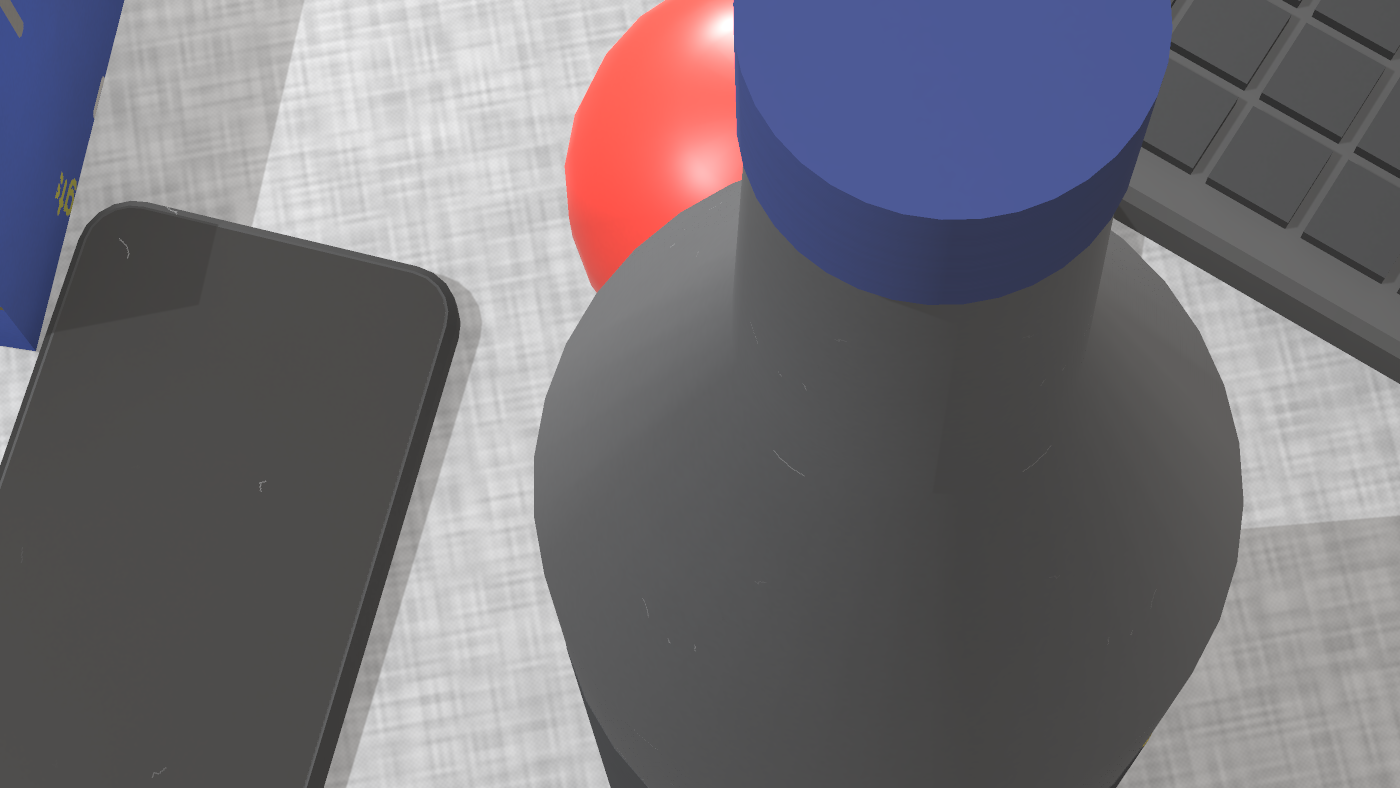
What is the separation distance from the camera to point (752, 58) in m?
0.193

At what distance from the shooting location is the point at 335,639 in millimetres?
481

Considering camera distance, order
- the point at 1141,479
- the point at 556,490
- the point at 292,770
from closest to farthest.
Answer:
the point at 1141,479 → the point at 556,490 → the point at 292,770

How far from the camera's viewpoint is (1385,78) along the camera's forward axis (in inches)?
19.75

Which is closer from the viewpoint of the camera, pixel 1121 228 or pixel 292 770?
pixel 292 770

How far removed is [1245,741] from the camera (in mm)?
480

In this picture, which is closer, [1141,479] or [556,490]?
[1141,479]

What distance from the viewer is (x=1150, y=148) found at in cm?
49.7

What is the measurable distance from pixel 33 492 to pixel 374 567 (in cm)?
6.1

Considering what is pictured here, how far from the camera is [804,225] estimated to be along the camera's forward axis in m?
0.200

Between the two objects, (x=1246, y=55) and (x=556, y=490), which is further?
(x=1246, y=55)

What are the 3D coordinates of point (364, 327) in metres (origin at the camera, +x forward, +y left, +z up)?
(0.498, 0.059, 0.012)

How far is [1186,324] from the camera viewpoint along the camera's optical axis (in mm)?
301

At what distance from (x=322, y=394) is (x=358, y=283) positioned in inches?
0.84

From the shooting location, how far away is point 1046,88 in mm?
191

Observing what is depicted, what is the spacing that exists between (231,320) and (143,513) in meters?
0.038

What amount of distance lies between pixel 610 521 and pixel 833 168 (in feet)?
0.325

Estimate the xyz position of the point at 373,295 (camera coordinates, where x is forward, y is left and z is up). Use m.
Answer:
(0.500, 0.058, 0.017)

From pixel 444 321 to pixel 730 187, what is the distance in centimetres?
19.6

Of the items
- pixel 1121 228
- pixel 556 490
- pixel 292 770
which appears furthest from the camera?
pixel 1121 228

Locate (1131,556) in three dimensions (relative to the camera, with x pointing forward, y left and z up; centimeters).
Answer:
(27.3, -4.2, -1.6)

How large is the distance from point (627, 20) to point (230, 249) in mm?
85

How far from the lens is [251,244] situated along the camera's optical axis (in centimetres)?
50.3
